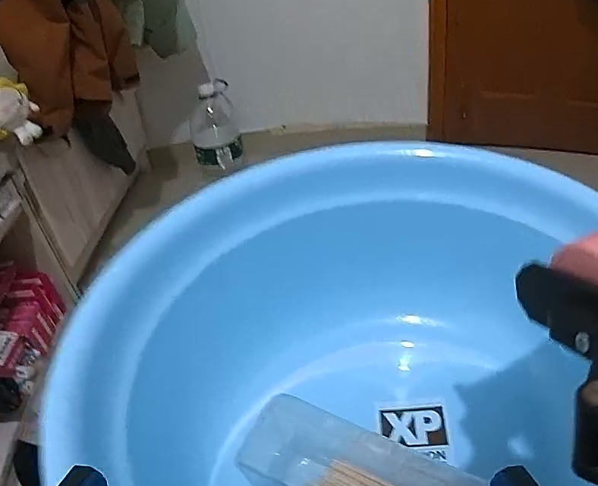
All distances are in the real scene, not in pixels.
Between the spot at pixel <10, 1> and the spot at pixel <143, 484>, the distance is 85.0 centimetres.
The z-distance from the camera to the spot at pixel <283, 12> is 127.0 centimetres.
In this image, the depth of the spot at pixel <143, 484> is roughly 12.8 centimetres.
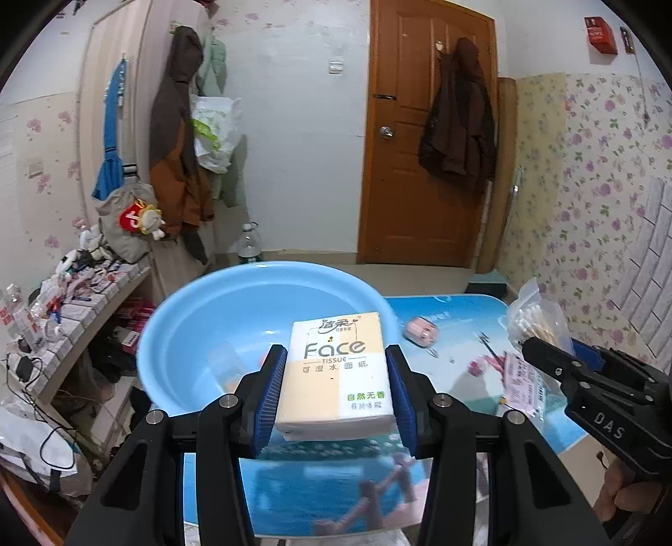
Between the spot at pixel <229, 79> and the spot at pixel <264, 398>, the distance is 163.3 centimetres.
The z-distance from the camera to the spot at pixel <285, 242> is 160.3 centimetres.
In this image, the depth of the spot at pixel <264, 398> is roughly 7.5 centimetres.
